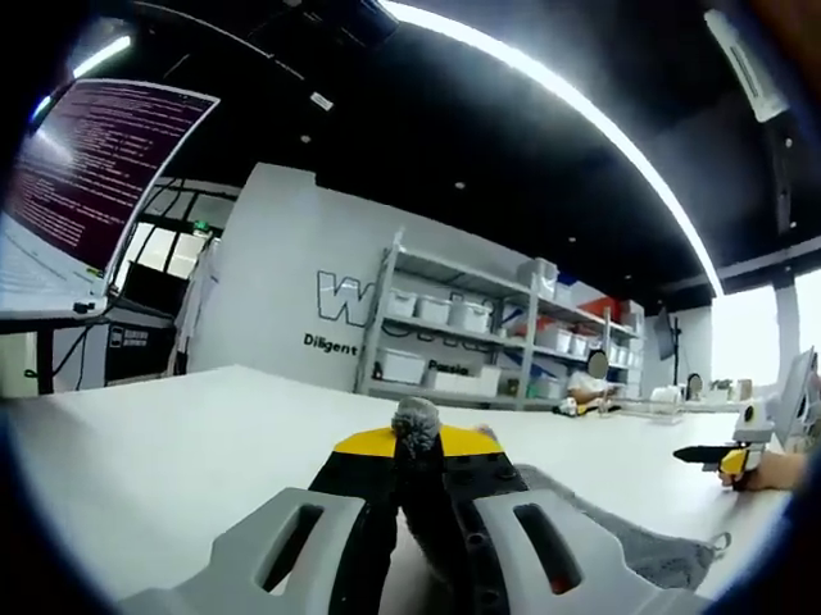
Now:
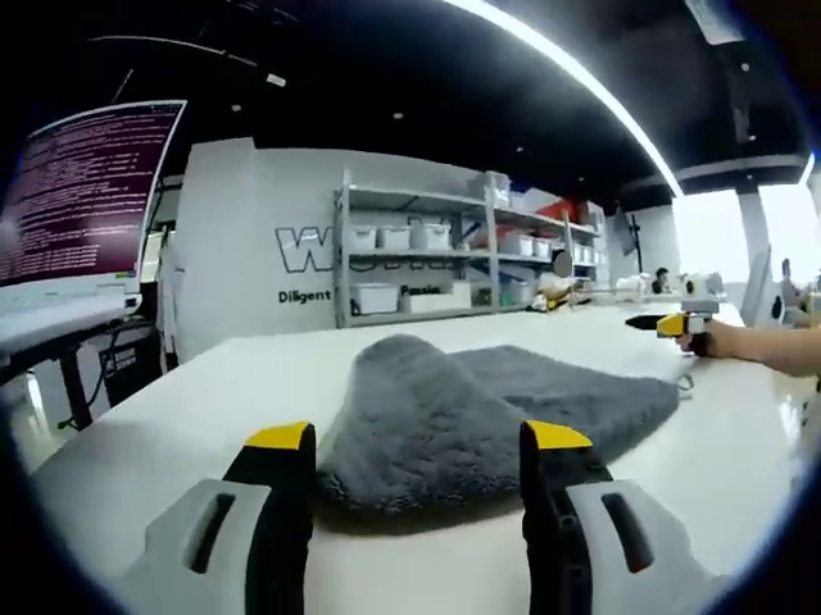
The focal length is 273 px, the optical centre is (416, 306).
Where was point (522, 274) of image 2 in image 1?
[554, 370]
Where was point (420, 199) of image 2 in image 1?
[466, 275]
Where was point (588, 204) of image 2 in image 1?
[630, 303]
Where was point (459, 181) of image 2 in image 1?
[509, 264]
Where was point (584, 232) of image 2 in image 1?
[622, 332]
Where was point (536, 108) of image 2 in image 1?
[594, 197]
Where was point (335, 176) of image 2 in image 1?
[387, 233]
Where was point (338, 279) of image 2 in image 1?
[367, 338]
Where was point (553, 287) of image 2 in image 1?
[583, 388]
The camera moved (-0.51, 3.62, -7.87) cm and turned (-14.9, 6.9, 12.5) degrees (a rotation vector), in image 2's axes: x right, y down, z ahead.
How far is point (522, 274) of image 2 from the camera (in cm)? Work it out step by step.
Match in image 1: (554, 370)
Lens distortion: too large to triangulate
Depth ~ 362.9 cm
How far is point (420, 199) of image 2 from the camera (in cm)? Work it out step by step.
Match in image 1: (466, 275)
Lens distortion: small
With the camera's turn undone = (466, 275) rotated by (14.9, -6.9, -12.5) degrees = (419, 193)
Shift in y = 193 - 199 = -6 px, too small to triangulate
Depth ~ 252.2 cm
